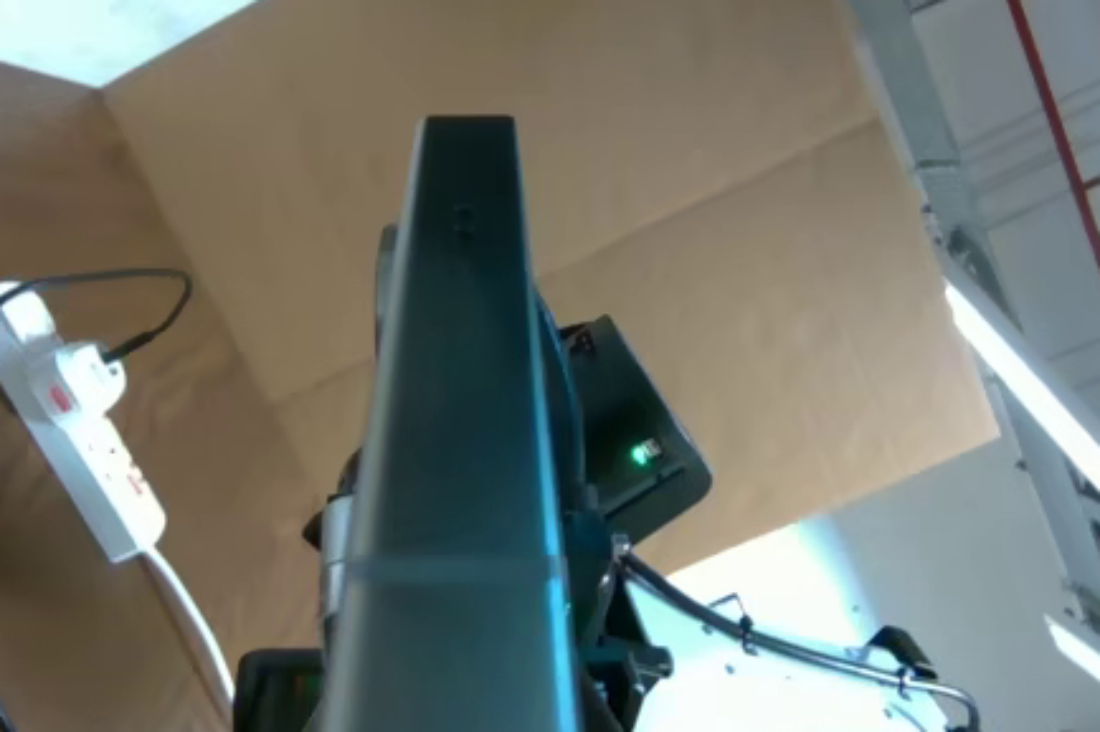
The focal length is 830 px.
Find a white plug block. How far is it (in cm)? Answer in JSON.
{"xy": [26, 353], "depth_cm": 53.9}
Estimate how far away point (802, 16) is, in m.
0.865
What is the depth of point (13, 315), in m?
0.542
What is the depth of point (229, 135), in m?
0.926
